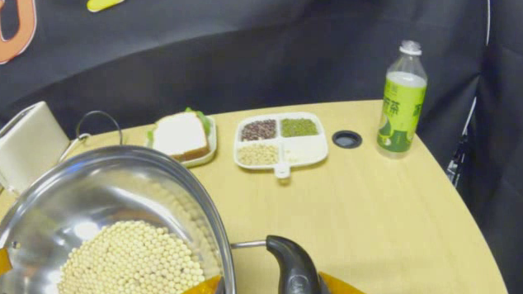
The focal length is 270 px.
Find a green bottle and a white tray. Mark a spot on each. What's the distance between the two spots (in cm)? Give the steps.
Green bottle: at (406, 75), depth ~ 30.2 cm
White tray: at (303, 149), depth ~ 43.1 cm
Gap in the image plane ~ 16.7 cm
Depth gap = 43.1 - 30.2 = 12.9 cm
Total distance = sqrt(gap in the image plane**2 + depth gap**2) = sqrt(16.7**2 + 12.9**2) = 21.1 cm
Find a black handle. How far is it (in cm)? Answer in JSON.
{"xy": [299, 279], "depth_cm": 11.7}
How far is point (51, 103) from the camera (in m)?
0.57
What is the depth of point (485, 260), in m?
0.23
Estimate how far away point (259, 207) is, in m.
0.37
